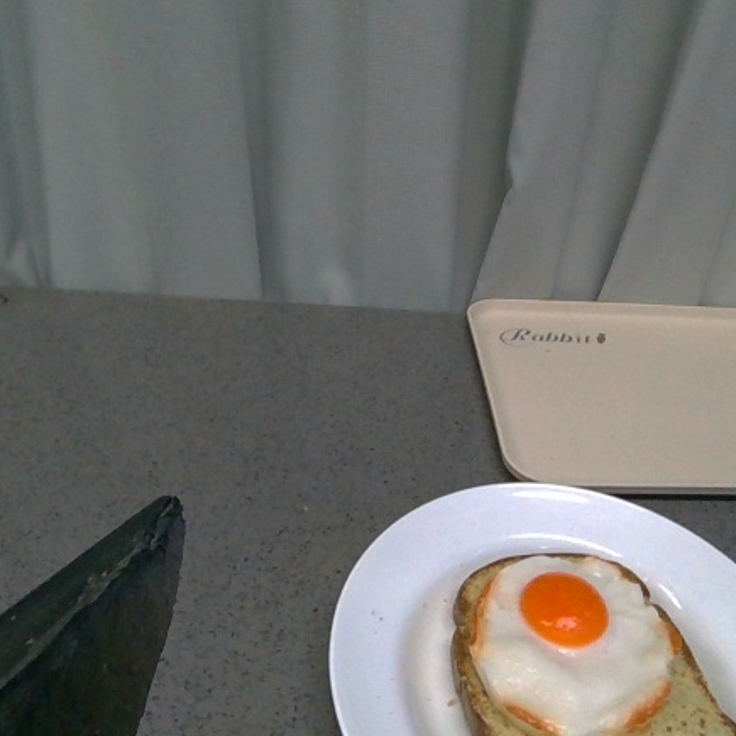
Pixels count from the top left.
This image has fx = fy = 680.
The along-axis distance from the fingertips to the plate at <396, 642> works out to 6 in.
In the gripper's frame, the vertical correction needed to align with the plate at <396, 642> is 8 in down.
